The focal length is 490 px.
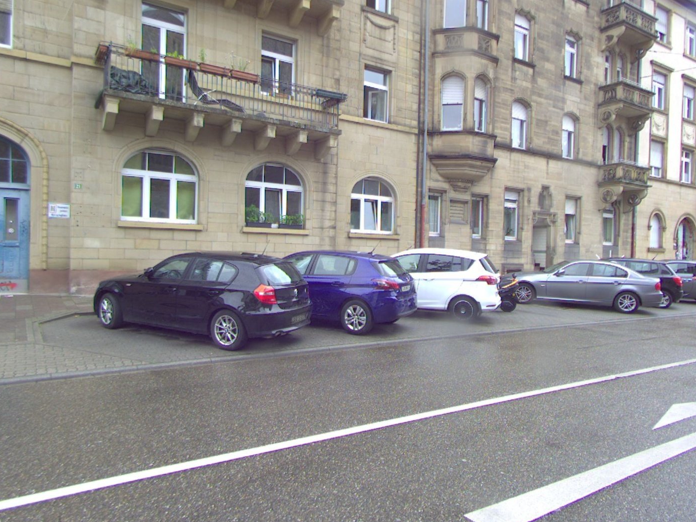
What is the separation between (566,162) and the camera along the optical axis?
2327cm

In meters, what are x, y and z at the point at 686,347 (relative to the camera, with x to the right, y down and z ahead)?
(5.76, 1.42, 8.70)

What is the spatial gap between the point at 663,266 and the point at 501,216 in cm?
821

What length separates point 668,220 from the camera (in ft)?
95.0

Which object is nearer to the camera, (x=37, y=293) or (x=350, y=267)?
(x=350, y=267)

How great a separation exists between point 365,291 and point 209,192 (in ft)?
21.2

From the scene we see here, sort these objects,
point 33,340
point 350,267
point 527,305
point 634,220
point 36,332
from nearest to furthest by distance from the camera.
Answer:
point 33,340
point 36,332
point 350,267
point 527,305
point 634,220

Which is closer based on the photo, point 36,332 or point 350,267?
point 36,332

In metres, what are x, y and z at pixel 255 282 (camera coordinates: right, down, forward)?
(-1.41, 0.31, 7.39)

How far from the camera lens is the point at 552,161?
22.6 metres

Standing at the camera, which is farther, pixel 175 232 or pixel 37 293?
pixel 175 232

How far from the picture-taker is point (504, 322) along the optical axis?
10949mm

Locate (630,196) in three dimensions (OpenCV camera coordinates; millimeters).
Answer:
(14587, -3222, 26118)

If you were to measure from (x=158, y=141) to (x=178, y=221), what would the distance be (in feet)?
6.69

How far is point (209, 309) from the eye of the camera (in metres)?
7.54

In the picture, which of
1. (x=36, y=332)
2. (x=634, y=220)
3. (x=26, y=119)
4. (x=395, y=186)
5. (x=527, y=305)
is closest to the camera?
(x=36, y=332)

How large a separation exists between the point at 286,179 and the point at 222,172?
4001 millimetres

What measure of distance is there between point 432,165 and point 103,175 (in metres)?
11.4

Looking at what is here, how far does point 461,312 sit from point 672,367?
16.7ft

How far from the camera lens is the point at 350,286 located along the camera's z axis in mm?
9072

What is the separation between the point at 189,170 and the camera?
44.9ft

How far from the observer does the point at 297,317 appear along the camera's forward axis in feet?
26.1

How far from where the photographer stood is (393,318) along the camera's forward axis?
10547 millimetres
